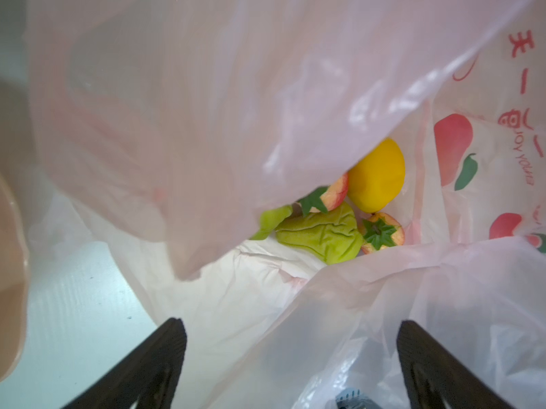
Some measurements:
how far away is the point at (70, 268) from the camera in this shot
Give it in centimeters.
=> Maybe 21 cm.
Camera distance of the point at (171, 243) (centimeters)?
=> Close to 22 cm.
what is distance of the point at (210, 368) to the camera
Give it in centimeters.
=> It's about 27 cm away.
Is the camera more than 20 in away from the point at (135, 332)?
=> no
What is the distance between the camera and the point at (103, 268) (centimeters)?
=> I'd say 21 cm.
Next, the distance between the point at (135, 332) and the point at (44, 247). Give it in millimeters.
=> About 103 mm, straight-line.
